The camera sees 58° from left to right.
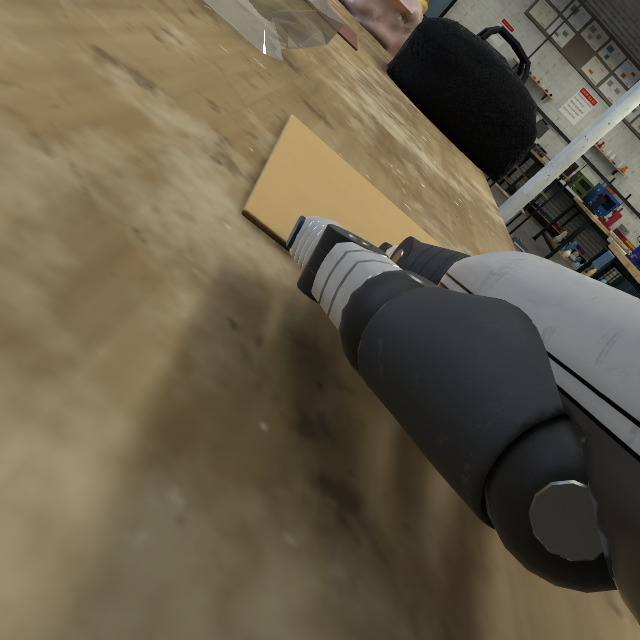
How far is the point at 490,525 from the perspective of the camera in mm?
112

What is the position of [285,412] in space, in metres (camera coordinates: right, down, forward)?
(-0.011, 0.031, 0.191)

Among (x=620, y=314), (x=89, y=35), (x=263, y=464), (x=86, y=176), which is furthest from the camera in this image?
(x=89, y=35)

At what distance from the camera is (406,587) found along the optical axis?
6.88 inches

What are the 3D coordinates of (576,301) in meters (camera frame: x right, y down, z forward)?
(0.051, -0.004, 0.114)

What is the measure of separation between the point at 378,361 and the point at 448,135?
1090 mm

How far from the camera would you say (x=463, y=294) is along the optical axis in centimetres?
13.7

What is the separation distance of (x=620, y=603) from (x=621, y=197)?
1213.1 centimetres

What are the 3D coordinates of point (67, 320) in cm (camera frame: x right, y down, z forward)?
(-6.7, 0.0, 15.3)

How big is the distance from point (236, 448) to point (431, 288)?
7.1cm

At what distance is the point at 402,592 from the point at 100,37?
0.289 metres

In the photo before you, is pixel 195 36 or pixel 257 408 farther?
pixel 195 36

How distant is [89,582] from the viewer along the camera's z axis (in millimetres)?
112

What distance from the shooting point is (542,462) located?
3.75 inches

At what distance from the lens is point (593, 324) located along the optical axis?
0.105 m

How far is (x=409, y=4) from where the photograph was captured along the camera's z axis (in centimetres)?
150.2

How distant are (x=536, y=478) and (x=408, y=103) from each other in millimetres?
1074

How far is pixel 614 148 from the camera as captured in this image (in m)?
10.467

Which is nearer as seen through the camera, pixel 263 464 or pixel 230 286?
pixel 263 464

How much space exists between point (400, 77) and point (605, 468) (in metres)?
1.159

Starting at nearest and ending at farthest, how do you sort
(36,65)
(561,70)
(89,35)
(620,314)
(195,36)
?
(620,314)
(36,65)
(89,35)
(195,36)
(561,70)

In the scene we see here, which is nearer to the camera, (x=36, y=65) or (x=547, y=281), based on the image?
(x=547, y=281)

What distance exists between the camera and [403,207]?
1.632 ft
